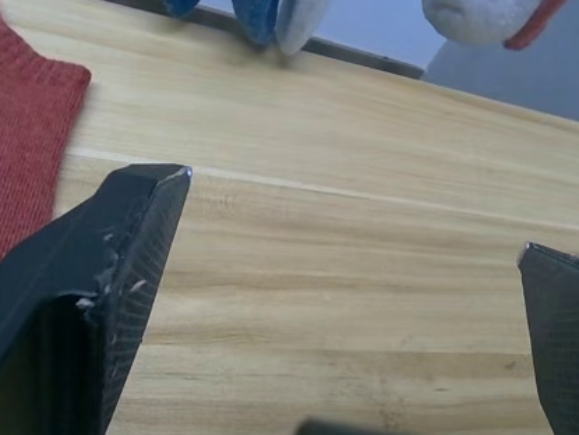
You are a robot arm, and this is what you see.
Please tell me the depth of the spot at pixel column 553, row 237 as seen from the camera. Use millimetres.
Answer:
290 mm
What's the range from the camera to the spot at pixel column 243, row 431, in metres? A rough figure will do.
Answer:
0.20 m
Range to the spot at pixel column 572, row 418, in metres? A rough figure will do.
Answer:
0.08 m
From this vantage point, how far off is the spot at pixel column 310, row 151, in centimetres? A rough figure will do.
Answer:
30 cm
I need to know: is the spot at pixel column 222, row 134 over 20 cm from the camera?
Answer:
yes
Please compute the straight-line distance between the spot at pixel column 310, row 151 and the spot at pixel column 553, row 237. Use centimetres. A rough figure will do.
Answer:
14 cm
